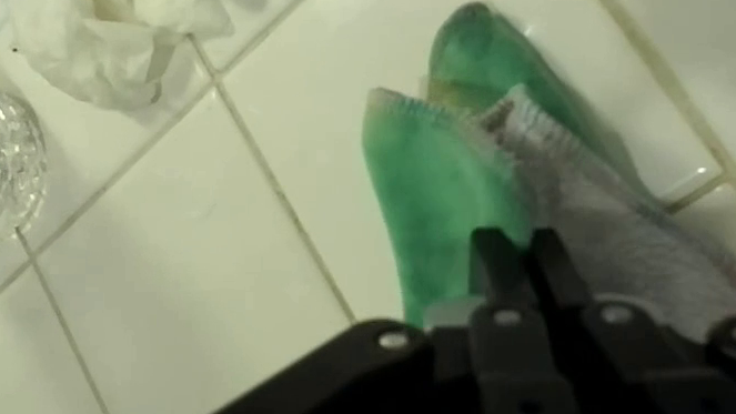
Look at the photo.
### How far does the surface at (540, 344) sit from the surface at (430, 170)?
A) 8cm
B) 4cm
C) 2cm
A

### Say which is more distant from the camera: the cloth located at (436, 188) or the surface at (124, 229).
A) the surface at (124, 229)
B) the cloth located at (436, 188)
A

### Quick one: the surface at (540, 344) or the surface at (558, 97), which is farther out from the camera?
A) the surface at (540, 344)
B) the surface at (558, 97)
B

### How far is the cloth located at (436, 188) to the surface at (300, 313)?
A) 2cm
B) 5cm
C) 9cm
C

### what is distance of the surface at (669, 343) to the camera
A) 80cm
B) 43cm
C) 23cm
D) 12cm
D

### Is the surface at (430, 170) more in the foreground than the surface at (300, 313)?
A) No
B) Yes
B

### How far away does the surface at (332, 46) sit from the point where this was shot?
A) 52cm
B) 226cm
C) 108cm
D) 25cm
D

